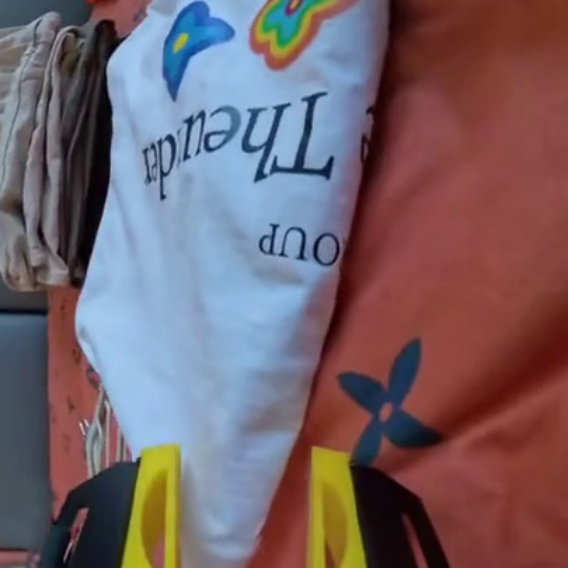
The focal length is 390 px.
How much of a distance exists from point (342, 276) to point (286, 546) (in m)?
0.13

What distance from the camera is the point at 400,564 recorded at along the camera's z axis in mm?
69

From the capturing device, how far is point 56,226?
0.45 metres

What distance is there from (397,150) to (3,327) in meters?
1.06

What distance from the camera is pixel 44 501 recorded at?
1017mm

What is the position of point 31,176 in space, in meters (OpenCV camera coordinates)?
(-0.290, -0.155, 0.429)

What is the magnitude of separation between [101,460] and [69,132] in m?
0.41

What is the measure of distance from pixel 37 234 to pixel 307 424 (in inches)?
17.33

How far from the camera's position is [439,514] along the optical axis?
4.25 inches

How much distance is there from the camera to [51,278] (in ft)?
1.51

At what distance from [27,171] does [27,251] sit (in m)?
0.10

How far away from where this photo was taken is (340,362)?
0.491 ft

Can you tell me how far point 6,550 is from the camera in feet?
3.19

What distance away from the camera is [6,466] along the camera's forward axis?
0.93 metres

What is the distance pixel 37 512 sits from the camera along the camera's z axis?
1013 millimetres

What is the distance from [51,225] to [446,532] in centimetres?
50.7

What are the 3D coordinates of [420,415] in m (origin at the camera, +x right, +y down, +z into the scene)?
(0.045, 0.040, 0.121)

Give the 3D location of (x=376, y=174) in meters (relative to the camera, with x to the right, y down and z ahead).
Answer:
(0.033, -0.041, 0.148)
